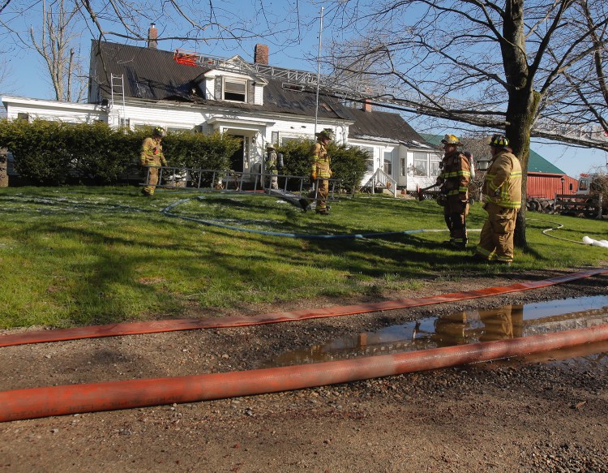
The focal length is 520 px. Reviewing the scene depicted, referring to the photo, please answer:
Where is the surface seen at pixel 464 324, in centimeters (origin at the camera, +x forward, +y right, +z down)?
(511, 156, 86)

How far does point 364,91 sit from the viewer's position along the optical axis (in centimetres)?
1108

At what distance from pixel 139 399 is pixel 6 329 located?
2.00 m

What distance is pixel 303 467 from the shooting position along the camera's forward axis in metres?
2.49

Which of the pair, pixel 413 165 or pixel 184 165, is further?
pixel 413 165

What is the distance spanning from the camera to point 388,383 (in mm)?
3619

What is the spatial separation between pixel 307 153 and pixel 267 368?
19.2 metres

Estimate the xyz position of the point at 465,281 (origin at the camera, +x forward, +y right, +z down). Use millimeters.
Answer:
(7191, 2218, 623)

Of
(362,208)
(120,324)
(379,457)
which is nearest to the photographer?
(379,457)

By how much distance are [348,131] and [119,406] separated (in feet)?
88.8

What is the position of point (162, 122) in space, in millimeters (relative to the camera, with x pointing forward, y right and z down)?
(23094, -6230, -5034)

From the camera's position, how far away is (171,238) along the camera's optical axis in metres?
7.70

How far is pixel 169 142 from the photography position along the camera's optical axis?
62.0 ft

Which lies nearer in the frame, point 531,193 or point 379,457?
point 379,457

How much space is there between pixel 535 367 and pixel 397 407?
4.67 ft

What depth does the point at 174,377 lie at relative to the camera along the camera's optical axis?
3.26m

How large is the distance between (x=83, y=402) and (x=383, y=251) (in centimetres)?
644

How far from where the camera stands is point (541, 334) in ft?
15.0

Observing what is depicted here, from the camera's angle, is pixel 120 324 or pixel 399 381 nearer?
pixel 399 381

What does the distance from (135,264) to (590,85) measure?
11.5 metres

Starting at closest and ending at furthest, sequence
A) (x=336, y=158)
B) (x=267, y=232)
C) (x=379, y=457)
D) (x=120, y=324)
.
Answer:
(x=379, y=457) < (x=120, y=324) < (x=267, y=232) < (x=336, y=158)

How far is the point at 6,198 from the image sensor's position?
37.8 ft

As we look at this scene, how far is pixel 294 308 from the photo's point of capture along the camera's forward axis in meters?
5.40
